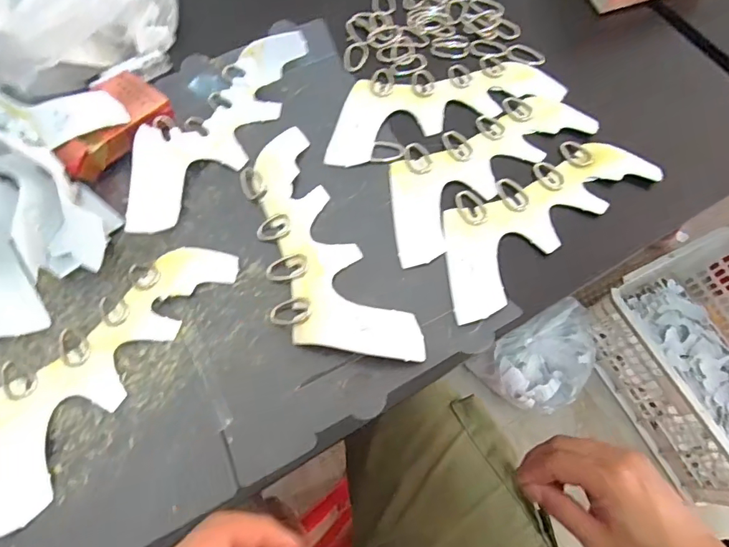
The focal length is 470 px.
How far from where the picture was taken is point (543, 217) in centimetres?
37.3

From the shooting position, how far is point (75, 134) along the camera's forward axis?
373mm

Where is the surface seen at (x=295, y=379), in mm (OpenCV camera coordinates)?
(-49, 74, 328)

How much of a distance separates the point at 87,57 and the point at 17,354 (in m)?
0.247

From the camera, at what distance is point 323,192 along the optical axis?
38.3 centimetres

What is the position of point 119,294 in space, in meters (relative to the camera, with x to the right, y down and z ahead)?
(-0.182, 0.016, 0.348)

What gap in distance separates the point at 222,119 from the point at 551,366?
2.673 feet

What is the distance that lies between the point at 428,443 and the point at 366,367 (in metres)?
0.190

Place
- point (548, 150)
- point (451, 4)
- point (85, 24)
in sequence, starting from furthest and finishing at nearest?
point (451, 4) → point (548, 150) → point (85, 24)

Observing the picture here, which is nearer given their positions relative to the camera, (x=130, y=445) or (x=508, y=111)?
(x=130, y=445)

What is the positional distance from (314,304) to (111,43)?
29.7 centimetres

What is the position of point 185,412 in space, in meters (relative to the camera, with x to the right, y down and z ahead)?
(-0.123, 0.095, 0.321)

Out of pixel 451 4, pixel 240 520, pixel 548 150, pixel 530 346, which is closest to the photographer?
pixel 240 520

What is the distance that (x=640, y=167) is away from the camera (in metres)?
0.387

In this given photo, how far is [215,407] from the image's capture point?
1.053 ft

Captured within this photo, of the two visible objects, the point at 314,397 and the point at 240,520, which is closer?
the point at 240,520

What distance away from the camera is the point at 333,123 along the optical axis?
0.412 meters

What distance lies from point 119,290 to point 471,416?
35.2cm

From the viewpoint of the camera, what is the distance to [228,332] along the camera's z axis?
1.114 feet

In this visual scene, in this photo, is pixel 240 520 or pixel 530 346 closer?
pixel 240 520

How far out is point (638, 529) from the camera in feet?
1.057

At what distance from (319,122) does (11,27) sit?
222mm

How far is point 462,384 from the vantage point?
1.019 meters
